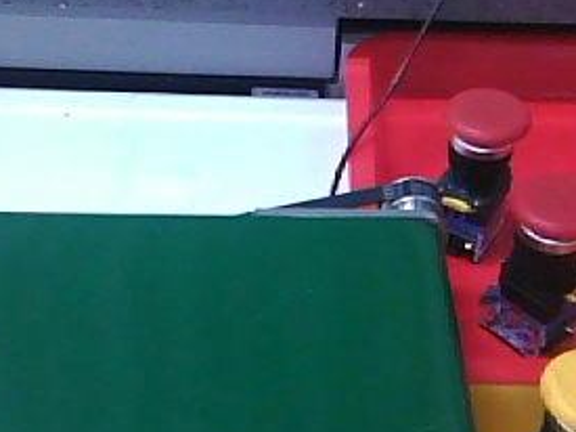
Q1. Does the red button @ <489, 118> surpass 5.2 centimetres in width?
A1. Nope

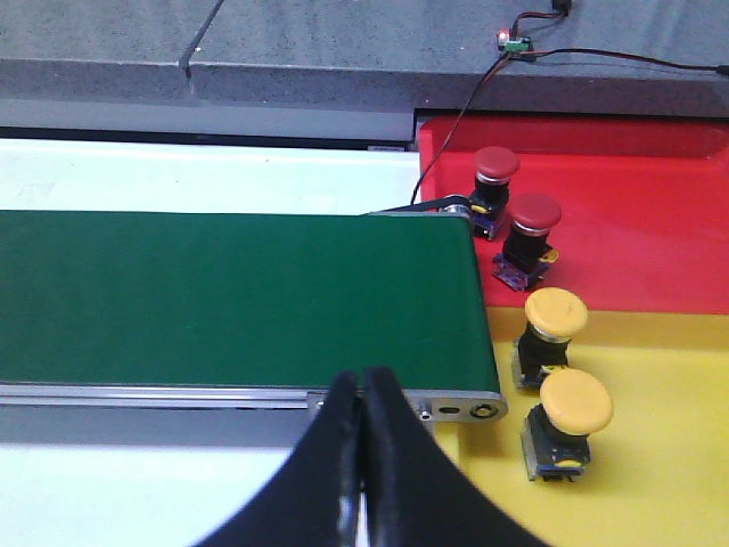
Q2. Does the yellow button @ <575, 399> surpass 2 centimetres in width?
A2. Yep

